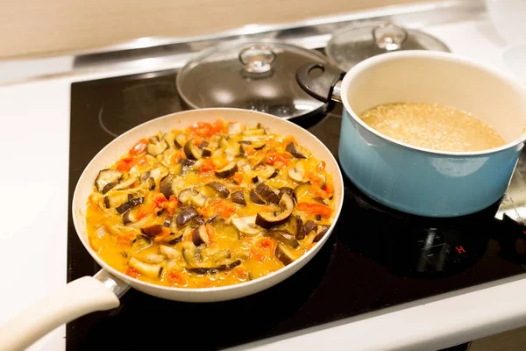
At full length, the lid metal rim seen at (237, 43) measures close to 21.0 cm.
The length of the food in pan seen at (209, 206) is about 26.8 cm.
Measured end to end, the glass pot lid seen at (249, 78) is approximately 19.9 cm.
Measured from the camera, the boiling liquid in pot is 90.0 cm away.
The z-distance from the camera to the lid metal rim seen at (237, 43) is 106.7 cm.
